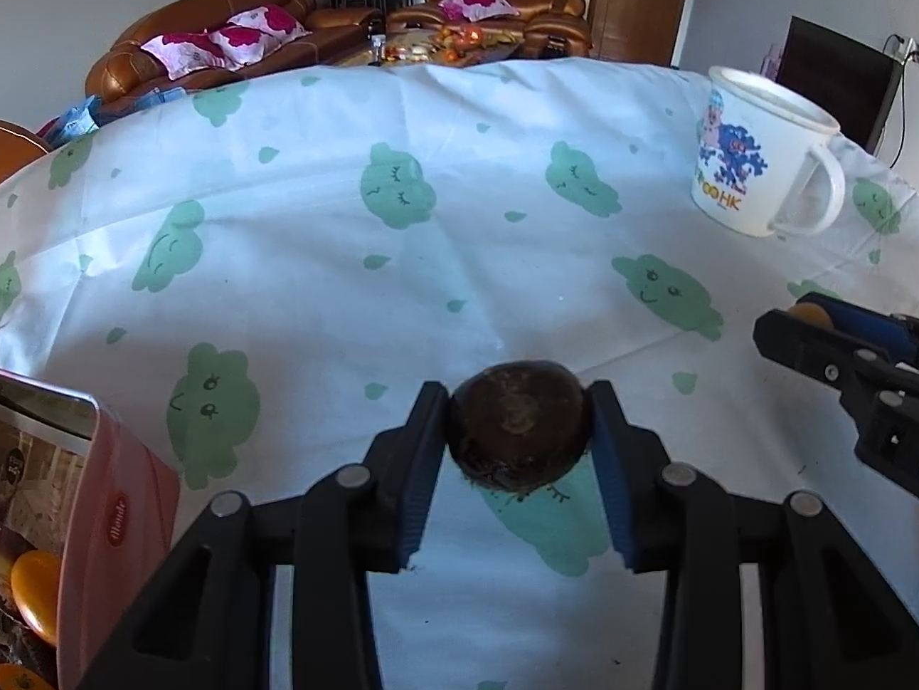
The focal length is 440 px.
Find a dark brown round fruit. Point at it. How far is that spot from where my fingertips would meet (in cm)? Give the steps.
Where the fingertips would meet: at (515, 396), depth ≈ 13.1 cm
Dark brown round fruit: at (520, 427), depth ≈ 10.2 cm
Ahead = object depth − fingertip depth = 10.2 − 13.1 = -2.9 cm
Right of the fingertips ≈ 0.1 cm
Down from the fingertips ≈ 0.0 cm
Distance = √(ahead² + right² + down²) = √((-2.9)² + 0.1² + 0.0²) = 2.9 cm
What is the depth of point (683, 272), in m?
0.230
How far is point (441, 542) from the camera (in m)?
0.117
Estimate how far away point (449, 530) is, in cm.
12.1
